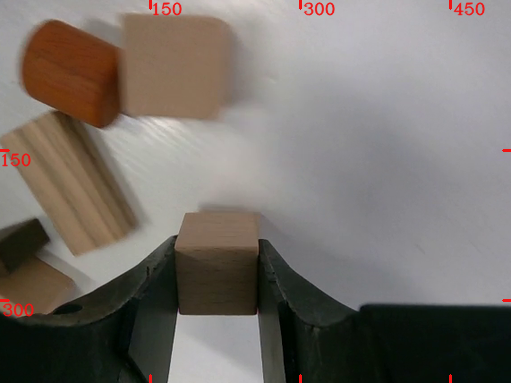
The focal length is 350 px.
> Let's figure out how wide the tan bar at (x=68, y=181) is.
~3.3 cm
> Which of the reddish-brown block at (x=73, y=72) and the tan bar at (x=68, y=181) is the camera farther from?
the tan bar
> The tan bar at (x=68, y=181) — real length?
~5.9 cm
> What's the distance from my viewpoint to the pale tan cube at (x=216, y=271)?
~12.6 cm
